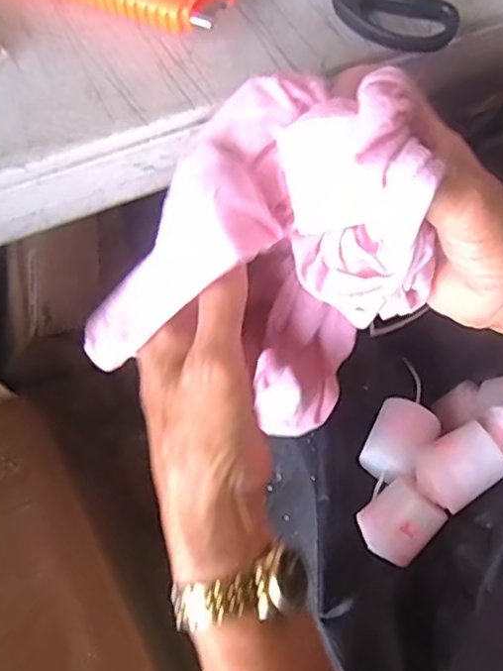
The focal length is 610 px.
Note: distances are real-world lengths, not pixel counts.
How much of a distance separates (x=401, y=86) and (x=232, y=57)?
0.10m

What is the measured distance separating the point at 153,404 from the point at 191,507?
0.04 metres

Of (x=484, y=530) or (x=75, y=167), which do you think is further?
(x=484, y=530)

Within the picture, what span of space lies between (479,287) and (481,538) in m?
0.15

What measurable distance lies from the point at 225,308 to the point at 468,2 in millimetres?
215

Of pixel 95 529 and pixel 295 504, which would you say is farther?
pixel 95 529

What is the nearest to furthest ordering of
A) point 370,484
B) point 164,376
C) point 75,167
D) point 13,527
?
point 164,376 → point 75,167 → point 370,484 → point 13,527

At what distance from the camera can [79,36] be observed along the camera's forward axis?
300 mm

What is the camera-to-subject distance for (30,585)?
419mm

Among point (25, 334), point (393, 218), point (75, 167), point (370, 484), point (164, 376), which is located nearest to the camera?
point (393, 218)

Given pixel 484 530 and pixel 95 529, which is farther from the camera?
pixel 95 529

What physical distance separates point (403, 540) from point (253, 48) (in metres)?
0.27

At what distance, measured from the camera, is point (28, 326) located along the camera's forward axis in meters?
0.59

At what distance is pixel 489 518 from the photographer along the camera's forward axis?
1.105 feet

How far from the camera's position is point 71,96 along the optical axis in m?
0.29

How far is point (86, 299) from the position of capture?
1.858 ft

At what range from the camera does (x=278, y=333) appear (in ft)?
1.05

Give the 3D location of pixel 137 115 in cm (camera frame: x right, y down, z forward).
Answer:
(-5.4, -10.4, 28.6)

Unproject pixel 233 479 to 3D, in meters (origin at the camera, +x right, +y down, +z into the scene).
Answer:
(-0.007, 0.059, 0.251)

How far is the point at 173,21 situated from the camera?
0.933 feet

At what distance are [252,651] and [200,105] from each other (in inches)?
9.56

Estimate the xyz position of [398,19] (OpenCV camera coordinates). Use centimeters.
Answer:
(7.5, -16.2, 30.7)

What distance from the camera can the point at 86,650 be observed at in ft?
1.35
